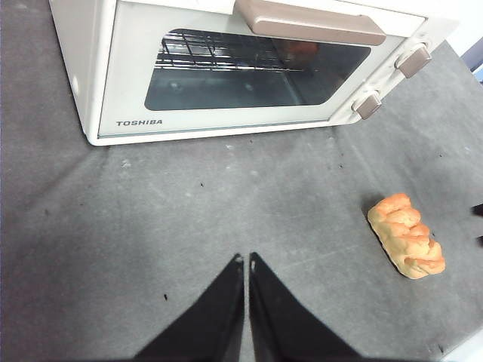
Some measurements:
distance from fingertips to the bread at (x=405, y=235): 34 cm
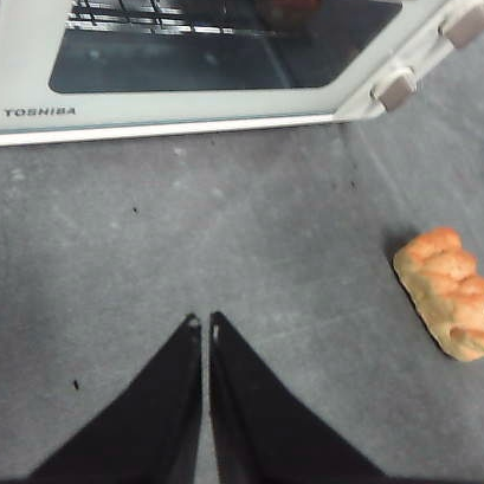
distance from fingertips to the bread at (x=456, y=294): 34 cm
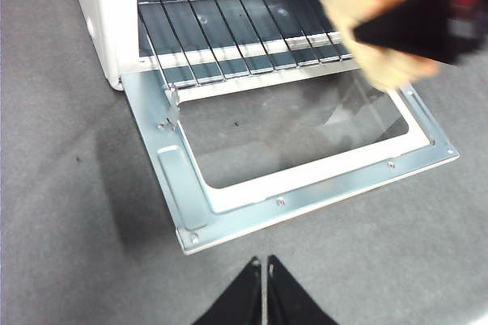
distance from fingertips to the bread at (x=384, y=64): 20 cm
